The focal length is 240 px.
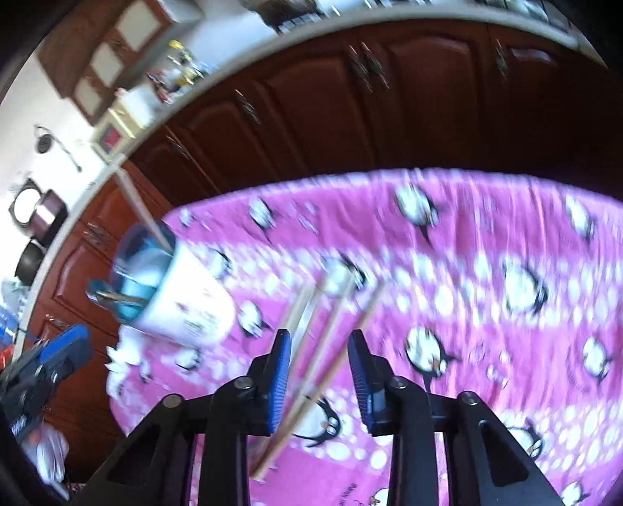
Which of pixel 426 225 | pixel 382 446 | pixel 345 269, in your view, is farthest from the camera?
pixel 345 269

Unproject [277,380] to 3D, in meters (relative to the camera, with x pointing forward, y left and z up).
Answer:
(0.081, 0.013, -0.038)

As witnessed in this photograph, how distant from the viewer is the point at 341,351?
0.693ft

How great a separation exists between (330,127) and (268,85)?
0.845 ft

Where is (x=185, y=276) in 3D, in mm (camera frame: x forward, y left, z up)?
(216, 128, 0)

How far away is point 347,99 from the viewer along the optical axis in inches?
23.33

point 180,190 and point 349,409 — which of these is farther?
point 180,190

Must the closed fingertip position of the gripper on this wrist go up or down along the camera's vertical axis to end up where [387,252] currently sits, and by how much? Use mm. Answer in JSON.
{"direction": "up", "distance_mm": 61}

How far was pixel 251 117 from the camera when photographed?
69.5 cm

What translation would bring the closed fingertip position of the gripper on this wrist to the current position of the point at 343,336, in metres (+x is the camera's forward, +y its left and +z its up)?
(0.090, -0.026, -0.019)

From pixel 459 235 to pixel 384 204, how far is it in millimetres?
81

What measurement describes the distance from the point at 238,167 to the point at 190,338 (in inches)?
34.47

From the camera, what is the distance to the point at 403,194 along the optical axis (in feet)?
0.701

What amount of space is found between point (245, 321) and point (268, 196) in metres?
0.160

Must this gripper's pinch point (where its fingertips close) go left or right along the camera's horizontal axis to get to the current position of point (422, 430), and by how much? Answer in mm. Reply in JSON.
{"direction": "right", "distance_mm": 31}

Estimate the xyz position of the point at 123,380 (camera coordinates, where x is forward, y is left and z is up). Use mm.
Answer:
(293, 333, -181)

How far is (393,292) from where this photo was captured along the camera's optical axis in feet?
0.722

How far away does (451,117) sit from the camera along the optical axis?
543mm

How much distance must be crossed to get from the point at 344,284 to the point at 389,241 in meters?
0.064

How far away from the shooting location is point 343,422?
0.176 m

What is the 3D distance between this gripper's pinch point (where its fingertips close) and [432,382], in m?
0.114

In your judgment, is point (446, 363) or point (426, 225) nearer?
point (446, 363)

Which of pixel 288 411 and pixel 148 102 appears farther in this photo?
pixel 148 102

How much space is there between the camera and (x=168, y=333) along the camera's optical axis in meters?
0.218

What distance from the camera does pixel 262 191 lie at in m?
0.307

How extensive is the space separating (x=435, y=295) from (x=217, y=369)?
0.249 metres

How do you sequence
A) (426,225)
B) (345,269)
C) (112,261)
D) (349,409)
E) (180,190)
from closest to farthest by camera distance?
(349,409)
(426,225)
(345,269)
(112,261)
(180,190)
